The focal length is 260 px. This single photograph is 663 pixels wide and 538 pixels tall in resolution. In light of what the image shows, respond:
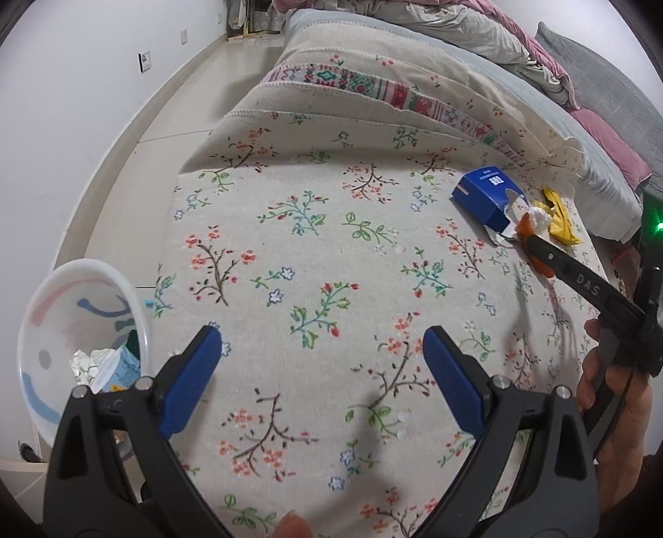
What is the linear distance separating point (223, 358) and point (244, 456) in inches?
2.39

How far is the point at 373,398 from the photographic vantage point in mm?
140

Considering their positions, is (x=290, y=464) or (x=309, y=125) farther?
(x=309, y=125)

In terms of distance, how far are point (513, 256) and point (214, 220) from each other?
27.6cm

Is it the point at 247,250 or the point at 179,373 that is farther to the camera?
the point at 247,250

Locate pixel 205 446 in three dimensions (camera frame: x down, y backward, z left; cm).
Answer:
(10.3, -10.9, 7.0)

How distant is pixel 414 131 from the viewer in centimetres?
21.5

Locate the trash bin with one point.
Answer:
(39, 314)

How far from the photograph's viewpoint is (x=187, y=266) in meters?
0.16

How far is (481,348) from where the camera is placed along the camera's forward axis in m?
0.16

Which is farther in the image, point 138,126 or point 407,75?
point 138,126

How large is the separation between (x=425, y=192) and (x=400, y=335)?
0.14 metres

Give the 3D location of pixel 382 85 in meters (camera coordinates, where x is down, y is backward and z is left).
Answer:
(-0.159, -0.180, -0.046)

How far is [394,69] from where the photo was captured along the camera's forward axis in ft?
0.58

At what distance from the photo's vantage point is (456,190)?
0.22 m

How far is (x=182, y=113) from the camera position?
2.562ft

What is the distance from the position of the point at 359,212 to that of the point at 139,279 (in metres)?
0.52

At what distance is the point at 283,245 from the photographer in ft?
0.59
